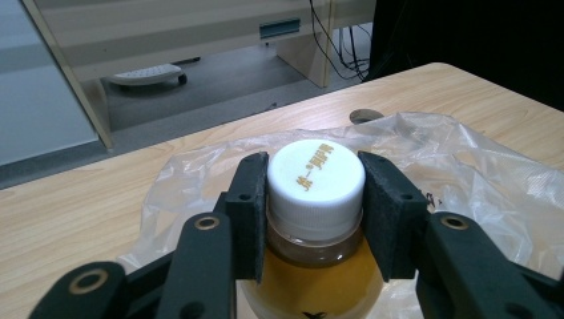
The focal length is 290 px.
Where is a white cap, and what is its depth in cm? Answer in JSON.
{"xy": [315, 169], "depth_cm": 8.9}
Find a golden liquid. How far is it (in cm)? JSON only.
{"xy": [334, 291], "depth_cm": 8.3}
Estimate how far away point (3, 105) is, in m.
1.036
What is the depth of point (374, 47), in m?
1.408
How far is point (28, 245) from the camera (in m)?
0.260
